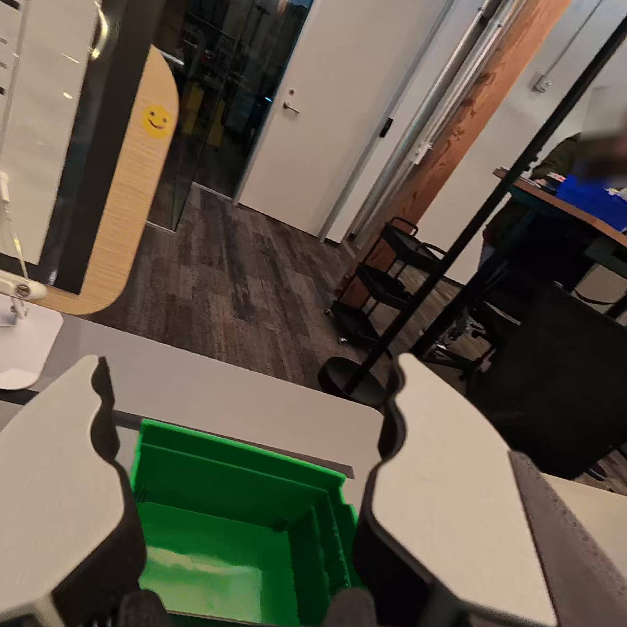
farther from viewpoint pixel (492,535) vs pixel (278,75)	pixel (278,75)
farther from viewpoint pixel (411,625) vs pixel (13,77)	pixel (13,77)
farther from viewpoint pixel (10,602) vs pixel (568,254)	pixel (568,254)
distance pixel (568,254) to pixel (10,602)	123.1 inches
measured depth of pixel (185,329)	75.2 inches
